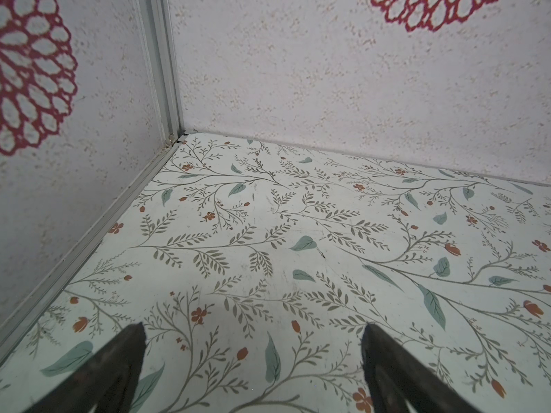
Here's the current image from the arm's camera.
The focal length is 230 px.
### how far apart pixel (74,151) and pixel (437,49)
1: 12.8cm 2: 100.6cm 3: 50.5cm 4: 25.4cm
3

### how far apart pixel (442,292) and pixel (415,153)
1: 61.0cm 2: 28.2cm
2

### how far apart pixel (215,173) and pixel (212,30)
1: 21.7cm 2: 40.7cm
1

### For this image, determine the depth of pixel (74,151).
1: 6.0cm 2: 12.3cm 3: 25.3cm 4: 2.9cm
3

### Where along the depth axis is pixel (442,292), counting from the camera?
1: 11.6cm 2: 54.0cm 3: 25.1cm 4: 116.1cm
3

